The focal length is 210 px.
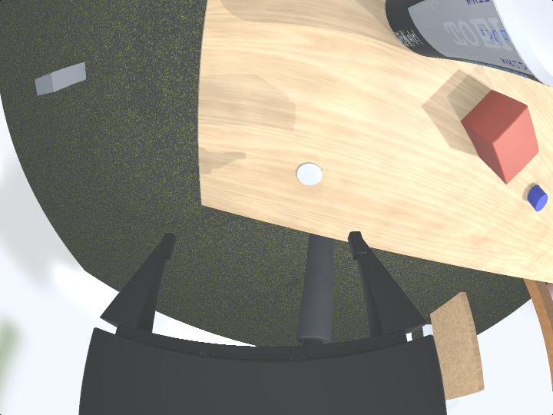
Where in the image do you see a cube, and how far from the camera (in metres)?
(497,136), 0.090 metres

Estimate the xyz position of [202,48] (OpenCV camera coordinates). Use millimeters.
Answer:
(-62, -134, 138)

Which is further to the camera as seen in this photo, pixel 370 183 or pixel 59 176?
pixel 59 176

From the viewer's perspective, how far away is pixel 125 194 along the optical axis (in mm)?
1448

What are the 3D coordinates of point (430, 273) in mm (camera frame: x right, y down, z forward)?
(1267, 547, 1393)

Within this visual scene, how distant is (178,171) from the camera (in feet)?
3.941

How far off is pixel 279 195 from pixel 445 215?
19.7 cm

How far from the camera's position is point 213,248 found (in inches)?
64.26

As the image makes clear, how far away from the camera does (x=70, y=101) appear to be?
0.940 m

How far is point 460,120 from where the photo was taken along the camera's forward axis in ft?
0.428

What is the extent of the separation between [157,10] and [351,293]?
2364mm

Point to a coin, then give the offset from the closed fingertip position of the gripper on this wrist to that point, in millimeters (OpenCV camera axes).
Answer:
[309, 174], offset (41, -48, 81)

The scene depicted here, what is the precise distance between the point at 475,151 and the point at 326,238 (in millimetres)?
578

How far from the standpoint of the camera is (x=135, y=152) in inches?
45.71

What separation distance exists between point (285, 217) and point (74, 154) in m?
2.145

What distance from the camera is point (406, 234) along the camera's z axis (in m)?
0.225

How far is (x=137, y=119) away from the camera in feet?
3.295

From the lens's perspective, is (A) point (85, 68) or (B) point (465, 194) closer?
(B) point (465, 194)
